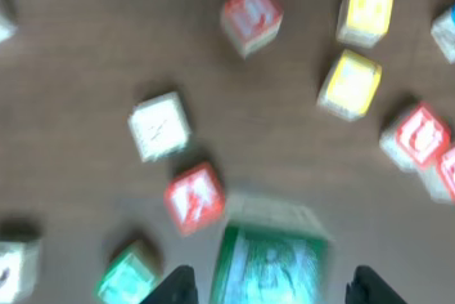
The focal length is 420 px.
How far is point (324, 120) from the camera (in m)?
0.31
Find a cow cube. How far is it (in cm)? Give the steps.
Pixel: (158, 124)
Opposite edges: (150, 101), (168, 153)
Span in the image = √((168 − 150)² + (153 − 101)²) = 55 px
True span ≈ 3.5 cm
Depth = focal length × true span ÷ span in the image = 420 × 3.5 ÷ 55 = 26.7 cm
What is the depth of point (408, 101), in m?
0.31
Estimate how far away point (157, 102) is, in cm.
26.6
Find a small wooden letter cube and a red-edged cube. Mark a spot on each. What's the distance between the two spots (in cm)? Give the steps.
Small wooden letter cube: at (352, 81), depth ≈ 27.8 cm
Red-edged cube: at (196, 200), depth ≈ 26.4 cm
Difference across the image ≈ 12.7 cm
Depth difference = 27.8 − 26.4 = 1.4 cm
Straight-line distance = √(difference across the image² + depth difference²) = √(12.7² + 1.4²) = 12.8 cm
